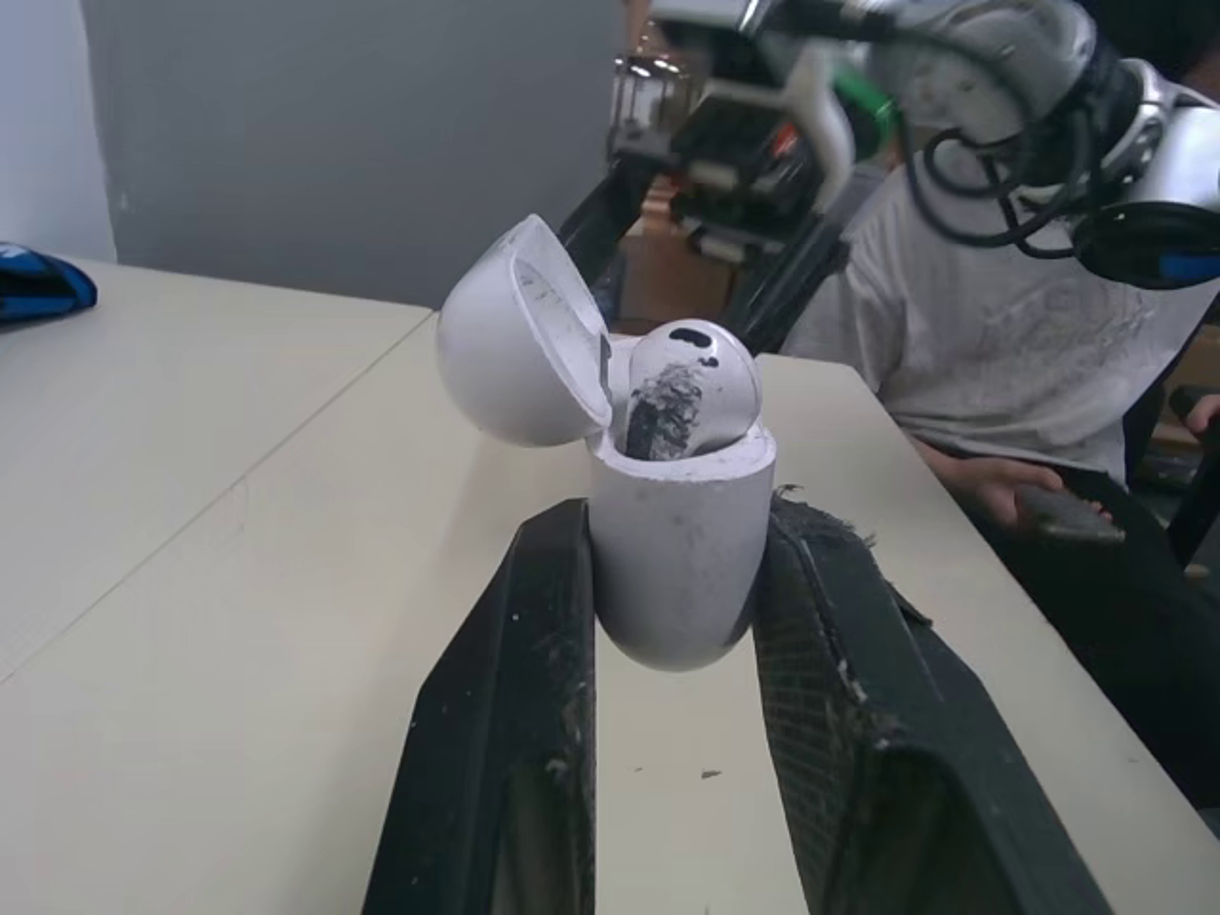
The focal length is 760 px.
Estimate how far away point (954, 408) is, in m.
0.965
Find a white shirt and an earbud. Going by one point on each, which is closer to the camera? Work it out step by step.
White shirt: at (1011, 353), depth ≈ 93.6 cm
Earbud: at (696, 391), depth ≈ 7.8 cm
Depths: 7.8 < 93.6
Closer to the camera: earbud
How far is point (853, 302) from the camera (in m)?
0.944
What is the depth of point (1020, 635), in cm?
33.5
